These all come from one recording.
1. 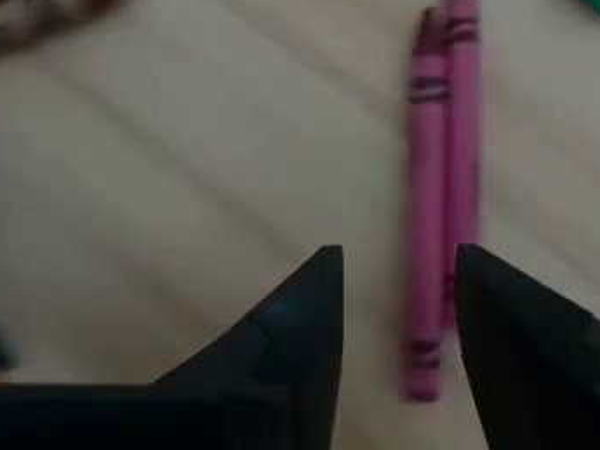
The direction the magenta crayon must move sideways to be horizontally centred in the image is left.
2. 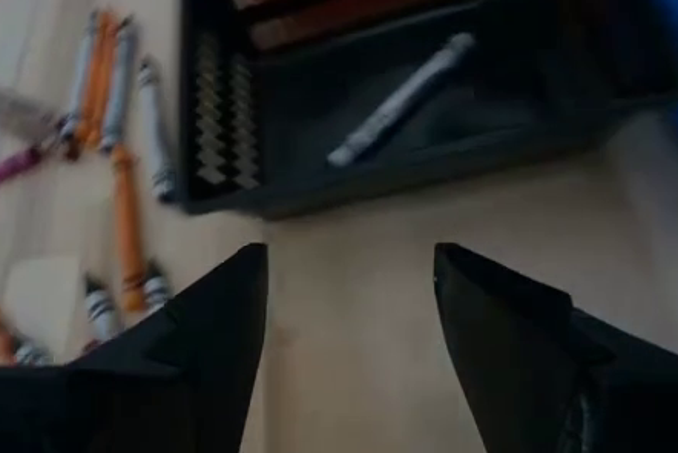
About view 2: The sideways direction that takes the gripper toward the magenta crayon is left.
